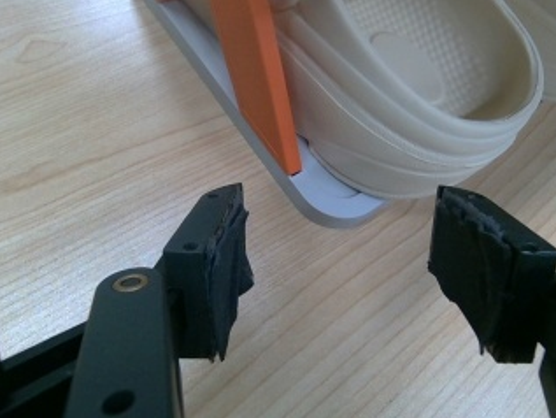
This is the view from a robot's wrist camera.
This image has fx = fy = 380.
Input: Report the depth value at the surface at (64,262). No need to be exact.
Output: The depth is 15 centimetres.
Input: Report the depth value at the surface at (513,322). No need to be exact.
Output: The depth is 7 centimetres.
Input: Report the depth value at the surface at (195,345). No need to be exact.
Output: The depth is 8 centimetres.
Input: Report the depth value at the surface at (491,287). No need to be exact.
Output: The depth is 8 centimetres.
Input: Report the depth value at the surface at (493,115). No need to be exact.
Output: The depth is 13 centimetres.
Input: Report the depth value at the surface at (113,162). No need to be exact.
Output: The depth is 16 centimetres.
